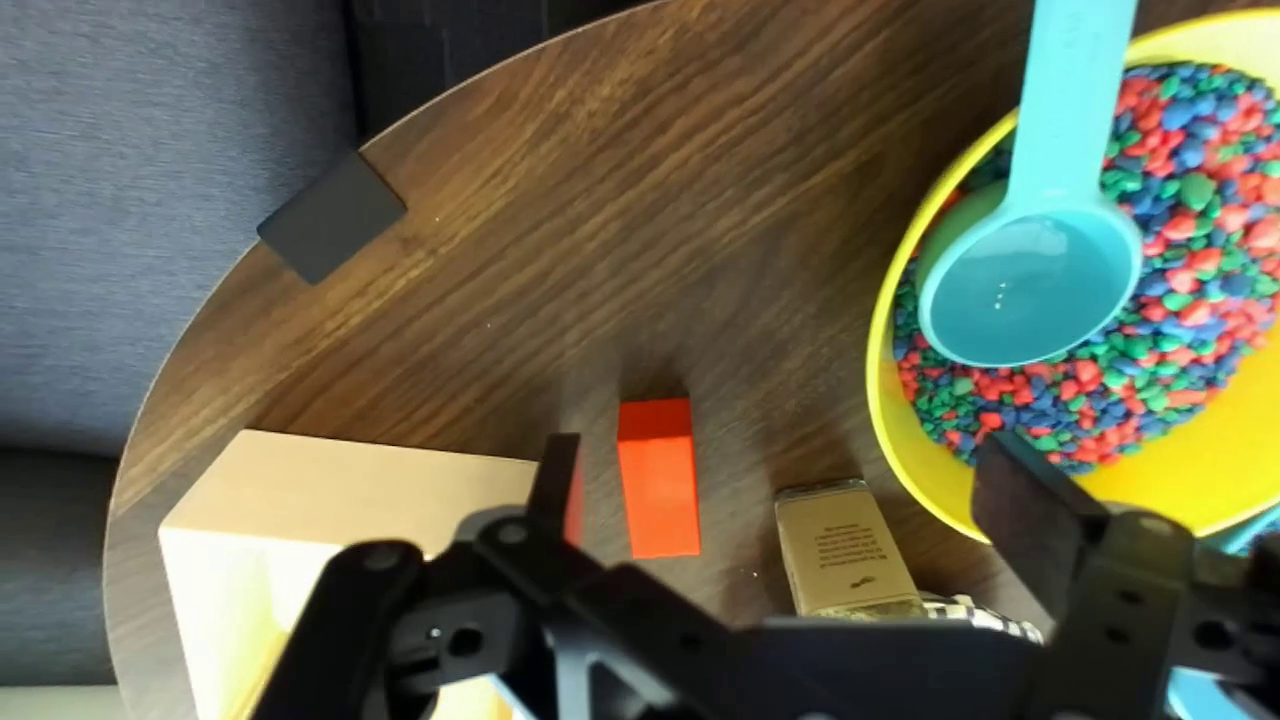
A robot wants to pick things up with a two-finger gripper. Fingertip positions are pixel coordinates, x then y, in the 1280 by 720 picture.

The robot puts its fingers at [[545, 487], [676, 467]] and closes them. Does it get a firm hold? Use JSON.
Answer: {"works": false, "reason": "finger_hits_object"}

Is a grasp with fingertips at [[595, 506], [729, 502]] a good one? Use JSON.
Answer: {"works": true}

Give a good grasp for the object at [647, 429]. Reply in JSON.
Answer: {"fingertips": [[598, 468], [719, 458]]}

